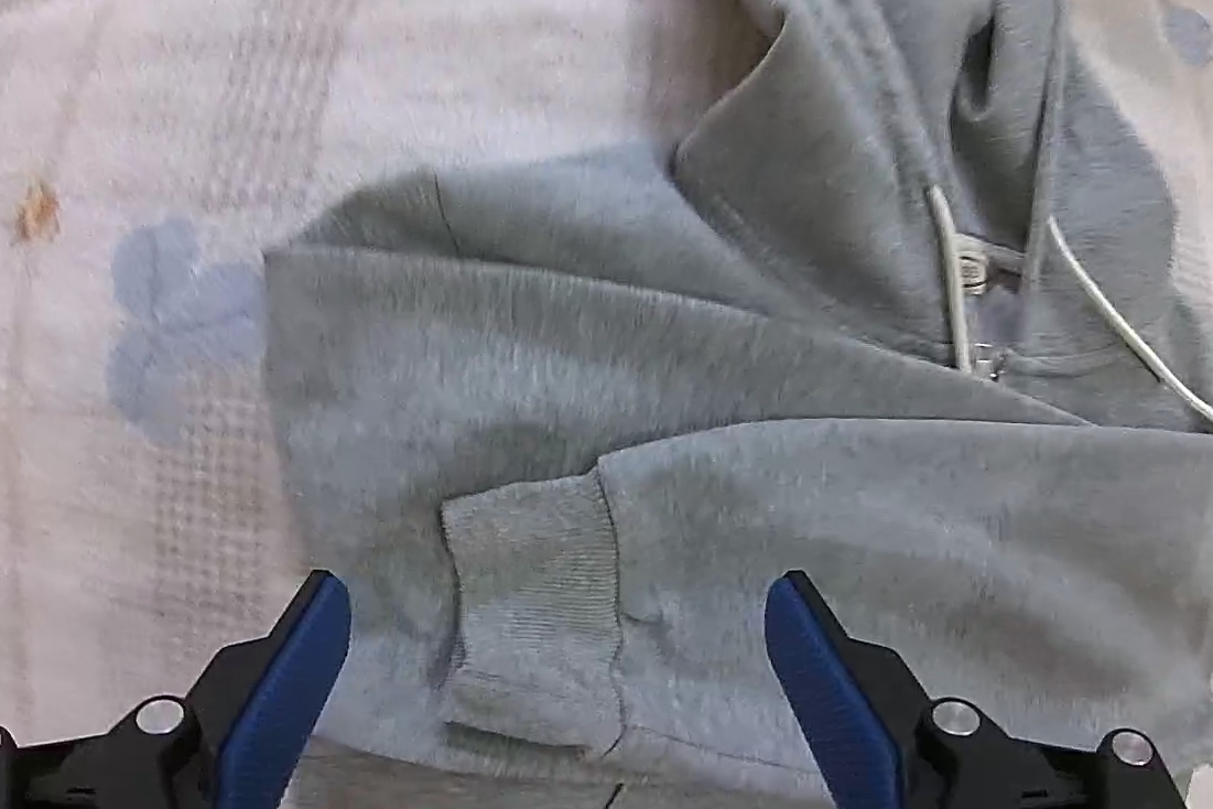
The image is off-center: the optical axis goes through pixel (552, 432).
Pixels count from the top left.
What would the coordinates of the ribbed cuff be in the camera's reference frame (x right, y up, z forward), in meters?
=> (-0.005, -0.043, 0.216)
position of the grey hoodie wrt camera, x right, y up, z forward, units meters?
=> (0.017, 0.008, 0.219)
